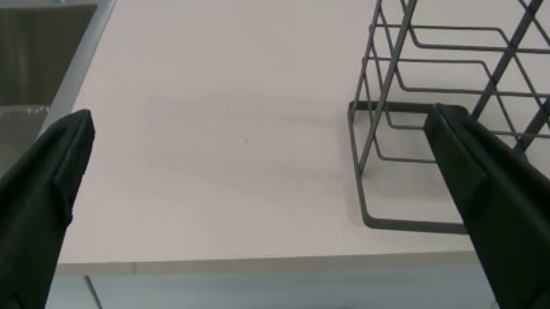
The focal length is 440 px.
Roughly how far is the spot at (462, 142) from the spot at (425, 22) in the actual scene? -> ~51.3 centimeters
What's the z-distance of the spot at (193, 297) from the camera? -> ~37.3 centimeters
Of the spot at (35, 230) and the spot at (415, 84), which lies nearer to the camera? -> the spot at (35, 230)
Not the pixel distance, the real one: how far is the spot at (415, 84) from the spot at (35, 230)? -> ~45.4 centimeters
Measured from the camera, is the spot at (480, 149) farther than the spot at (425, 22)? Reply YES or NO. -> NO
The spot at (341, 89) is how far from the camera? -> ~47.3 centimeters
